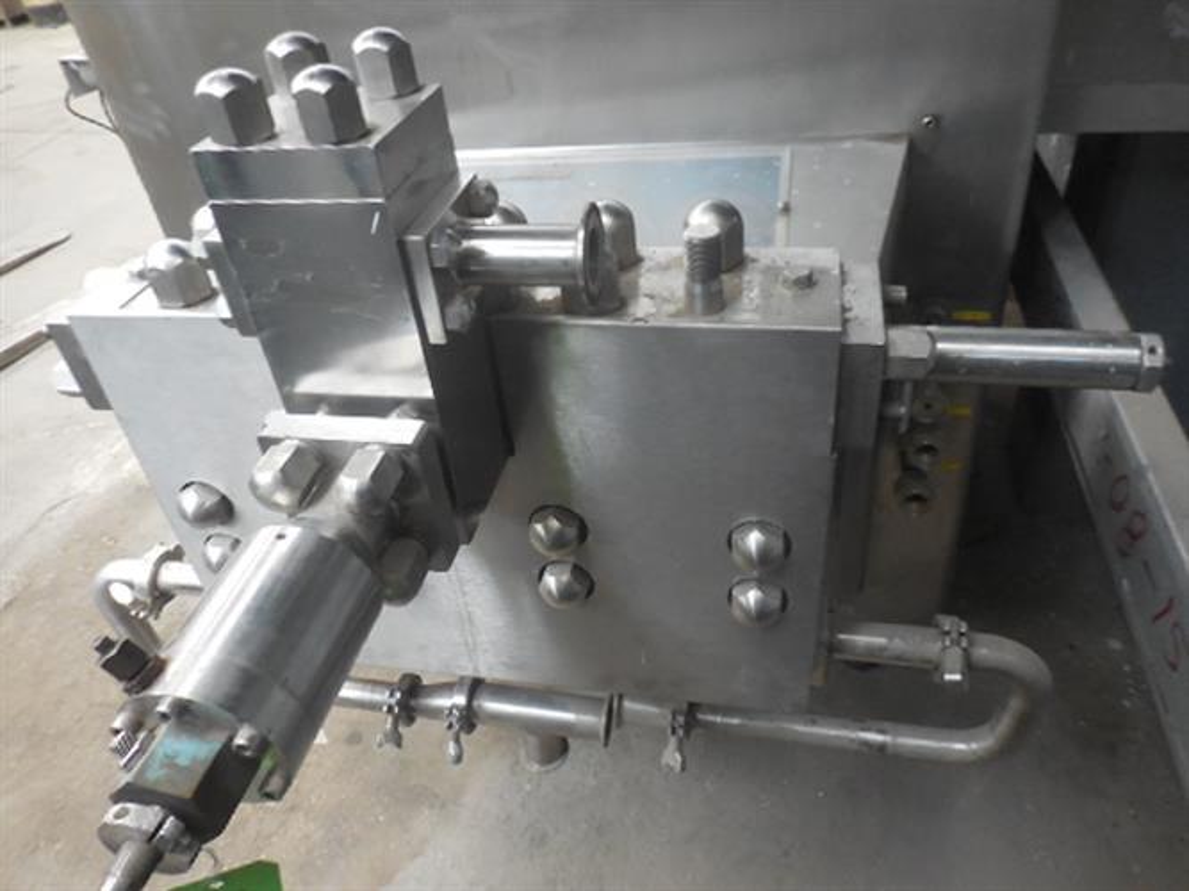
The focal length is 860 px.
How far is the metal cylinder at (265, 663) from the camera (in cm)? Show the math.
Opposite edges: (329, 536), (225, 725)
True size ≈ 10.1 cm
Size in the image = sqrt((329 - 225)^2 + (725 - 536)^2) = 216 px
Distance = focal length * true size / size in the image = 860 * 10.1 / 216 = 40.2 cm
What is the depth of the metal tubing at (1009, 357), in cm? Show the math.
Opposite edges: (885, 350), (1165, 363)
True size ≈ 17.3 cm
Size in the image = sqrt((1165 - 885)^2 + (363 - 350)^2) = 280 px
Distance = focal length * true size / size in the image = 860 * 17.3 / 280 = 53.1 cm
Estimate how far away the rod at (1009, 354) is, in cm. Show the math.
Opposite edges: (885, 350), (1165, 363)
True size ≈ 17.3 cm
Size in the image = sqrt((1165 - 885)^2 + (363 - 350)^2) = 280 px
Distance = focal length * true size / size in the image = 860 * 17.3 / 280 = 53.1 cm
